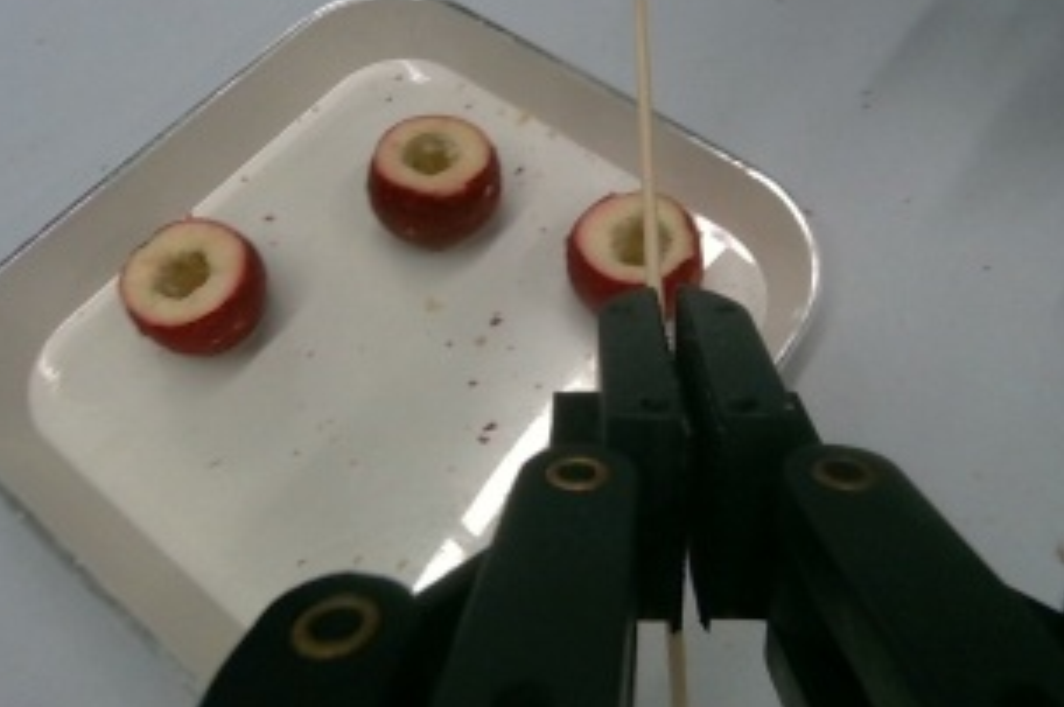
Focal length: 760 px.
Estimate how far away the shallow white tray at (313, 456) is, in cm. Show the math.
True size: about 15.2 cm
Edges: (63, 547), (625, 96)
Size in pixels = sqrt((625 - 63)^2 + (547 - 96)^2) = 721 px
Depth = focal length * true size / size in pixels = 760 * 15.2 / 721 = 16.0 cm
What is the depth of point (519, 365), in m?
0.172
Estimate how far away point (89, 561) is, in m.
0.140
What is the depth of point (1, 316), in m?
0.166
